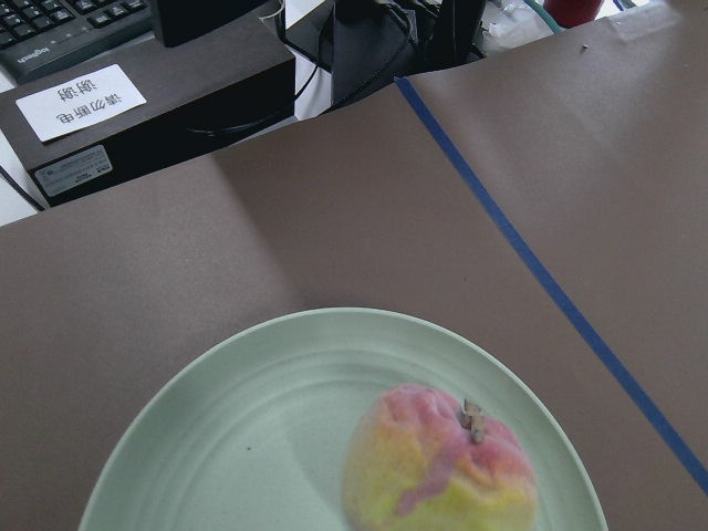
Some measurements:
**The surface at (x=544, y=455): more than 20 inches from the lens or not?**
No

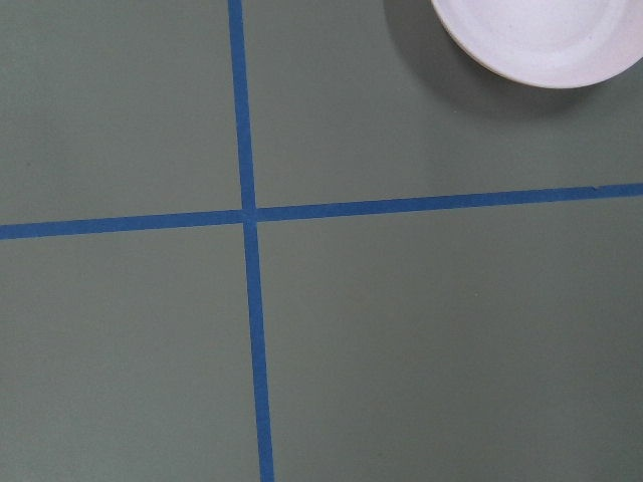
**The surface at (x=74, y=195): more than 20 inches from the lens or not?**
No

